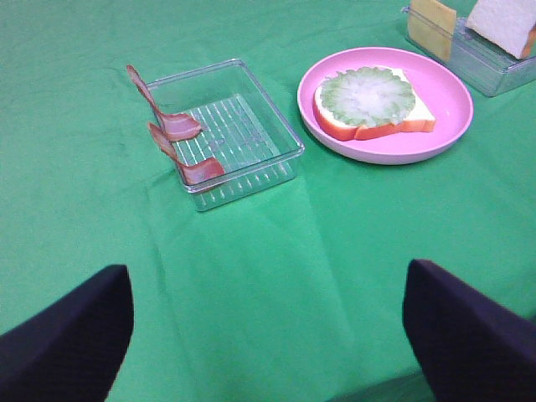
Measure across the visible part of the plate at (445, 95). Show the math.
Real size ≈ 20.7 cm
Opposite edges: (298, 100), (472, 111)
Size in pixels = √((472 − 298)² + (111 − 100)²) = 174 px
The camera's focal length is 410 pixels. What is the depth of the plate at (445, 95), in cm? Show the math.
Distance = focal length × real size ÷ size in pixels = 410 × 20.7 ÷ 174 = 48.8 cm
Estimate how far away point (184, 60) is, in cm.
63.2
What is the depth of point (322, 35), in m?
0.666
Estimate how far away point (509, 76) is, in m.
0.533
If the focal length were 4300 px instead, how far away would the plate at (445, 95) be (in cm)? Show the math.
Distance = focal length × real size ÷ size in pixels = 4300 × 20.7 ÷ 174 = 511.6 cm
